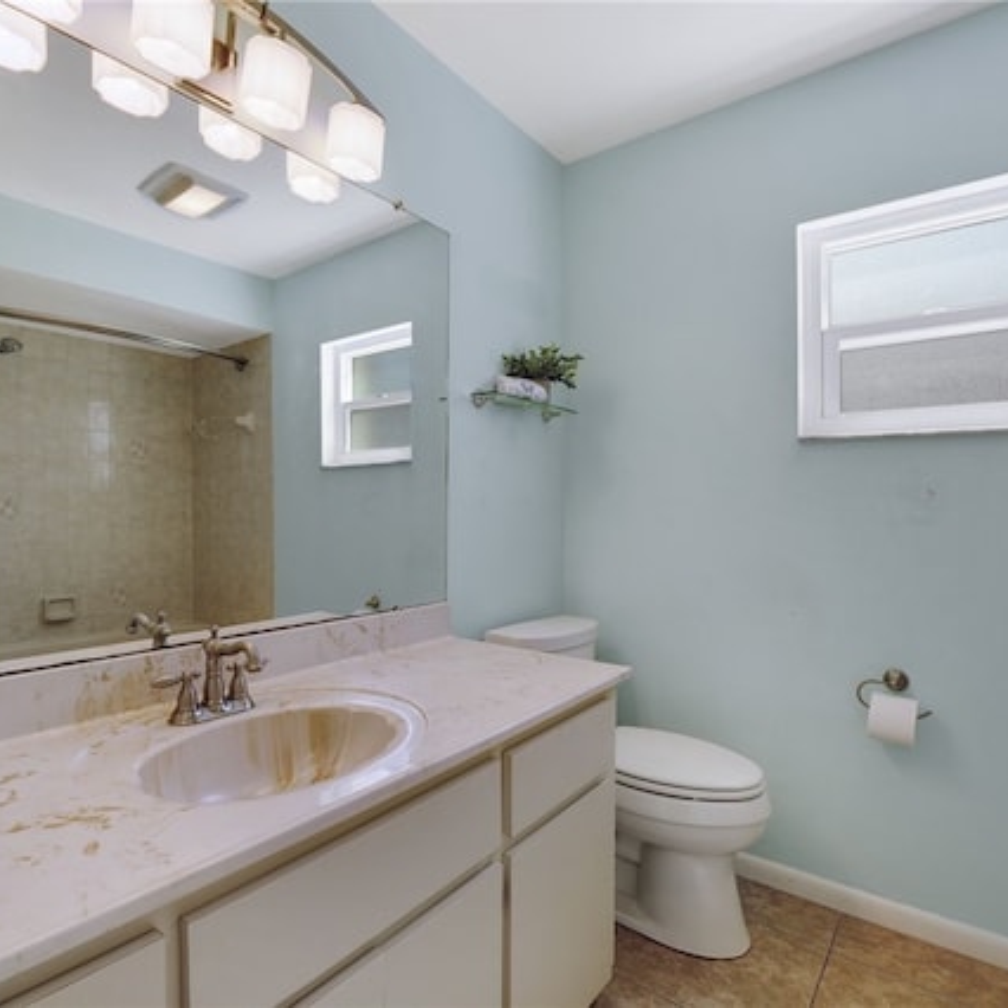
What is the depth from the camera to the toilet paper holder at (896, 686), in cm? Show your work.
Opposite edges: (854, 693), (932, 710)
Real size across the line of sight ≈ 21.6 cm
Apparent size = √((932 - 854)² + (710 - 693)²) = 80 px
Focal length ≈ 610 px
Depth = focal length × real size / apparent size = 610 × 21.6 / 80 = 164.7 cm
